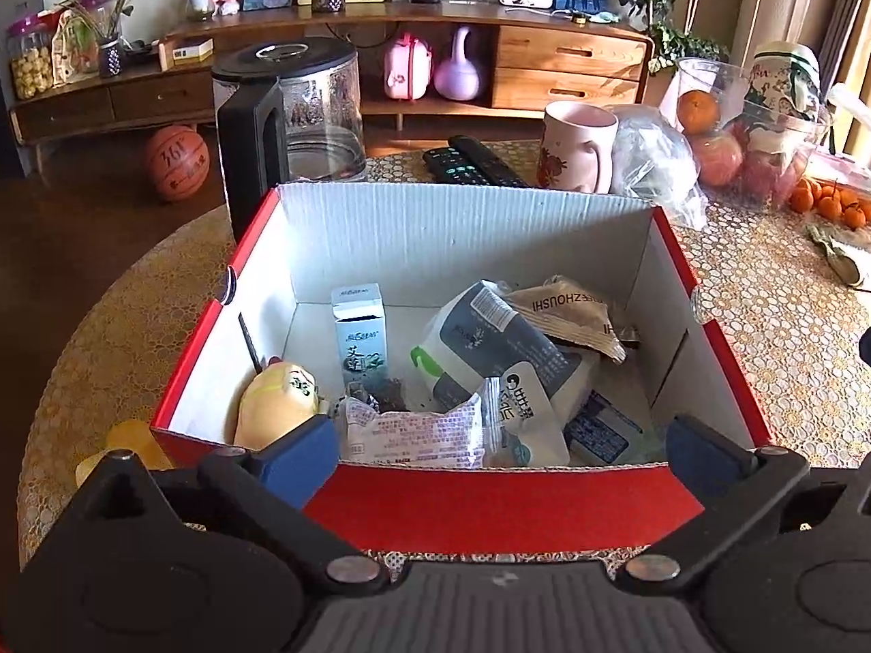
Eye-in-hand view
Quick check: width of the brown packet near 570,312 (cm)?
Probably around 3.5 cm.
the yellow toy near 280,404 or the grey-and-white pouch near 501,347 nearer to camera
The yellow toy is nearer the lens.
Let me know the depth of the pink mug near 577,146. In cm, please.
Depth: 51.4 cm.
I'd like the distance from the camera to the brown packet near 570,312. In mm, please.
303 mm or so.
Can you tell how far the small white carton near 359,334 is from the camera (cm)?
Close to 29.6 cm.
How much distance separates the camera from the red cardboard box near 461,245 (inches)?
14.6 in.
